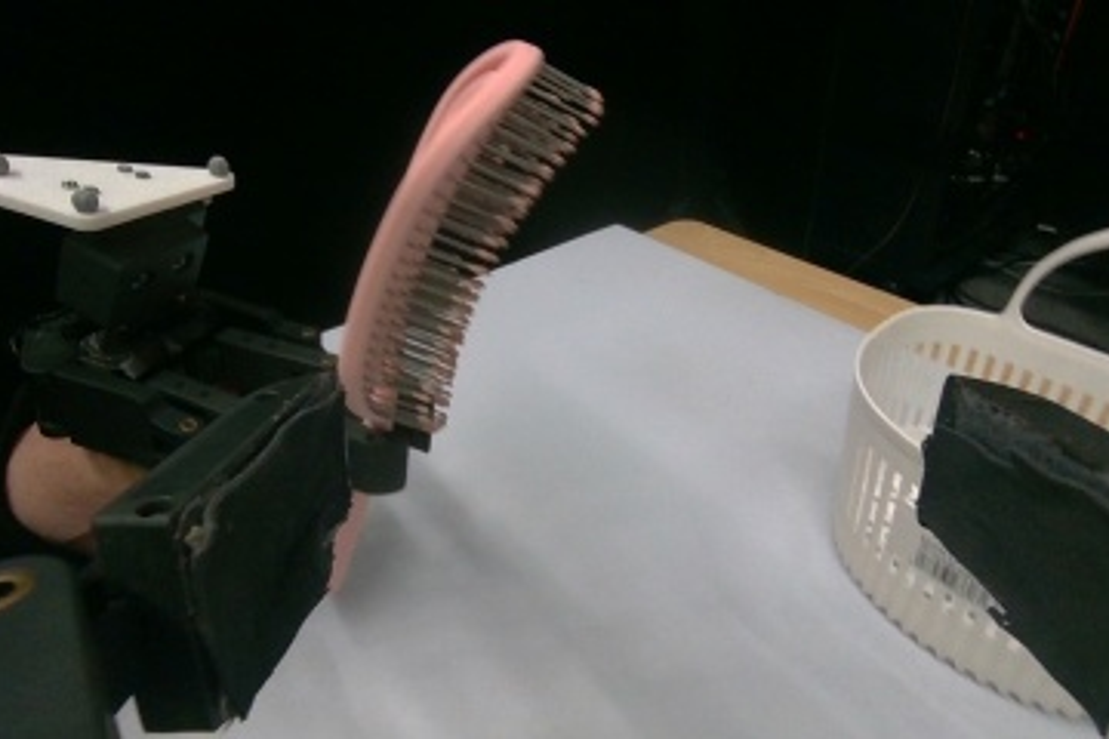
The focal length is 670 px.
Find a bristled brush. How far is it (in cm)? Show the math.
Pixel: (515, 115)
Edge pixels: (389, 204), (498, 260)
Apparent size = √((498 - 389)² + (260 - 204)²) = 123 px
True size ≈ 3.5 cm
Distance = focal length · true size / apparent size = 670 · 3.5 / 123 = 19.1 cm
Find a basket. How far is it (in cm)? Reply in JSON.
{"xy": [934, 343], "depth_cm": 32.1}
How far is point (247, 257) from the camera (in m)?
1.09
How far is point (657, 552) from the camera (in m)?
0.33
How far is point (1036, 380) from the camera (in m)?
0.30
